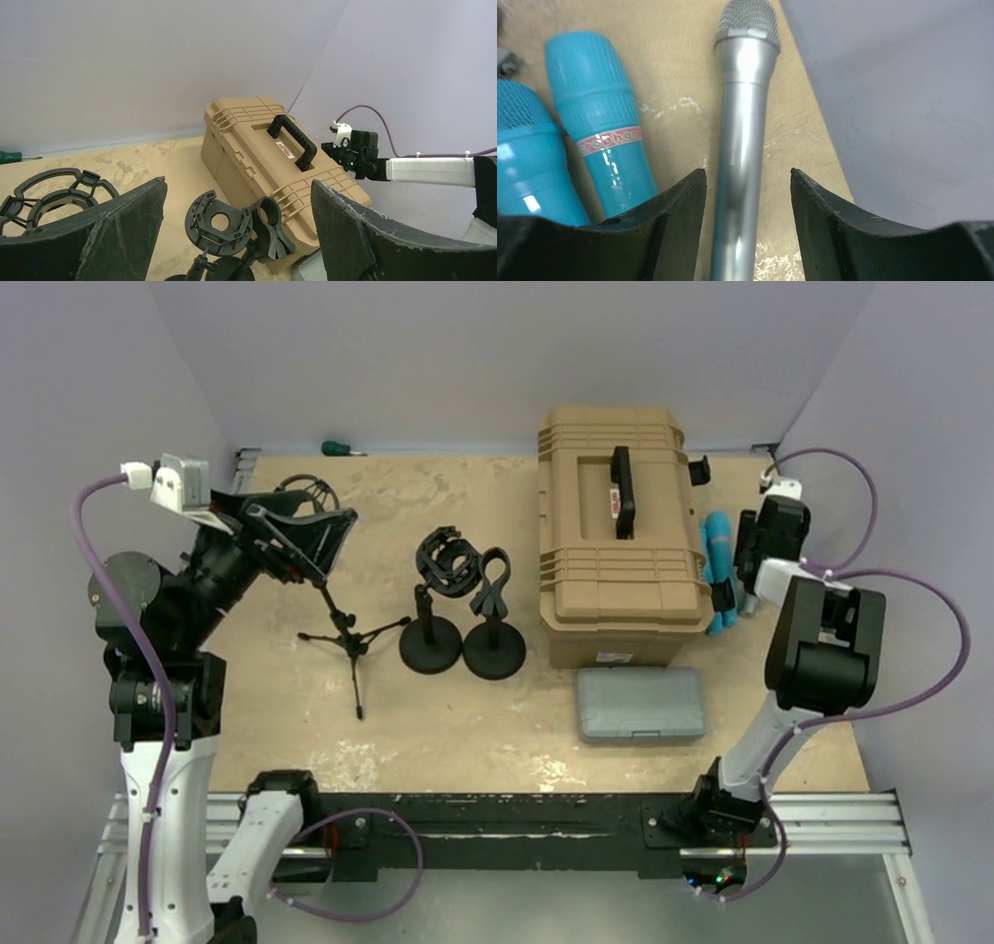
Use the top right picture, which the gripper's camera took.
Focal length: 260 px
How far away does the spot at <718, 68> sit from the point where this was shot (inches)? 8 inches.
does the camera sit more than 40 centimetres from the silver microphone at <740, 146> No.
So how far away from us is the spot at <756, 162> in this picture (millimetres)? 178 millimetres.
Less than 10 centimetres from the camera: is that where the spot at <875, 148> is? No.
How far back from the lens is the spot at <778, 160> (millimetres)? 219 millimetres.
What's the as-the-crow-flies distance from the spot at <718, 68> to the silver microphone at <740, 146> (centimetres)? 8 centimetres.
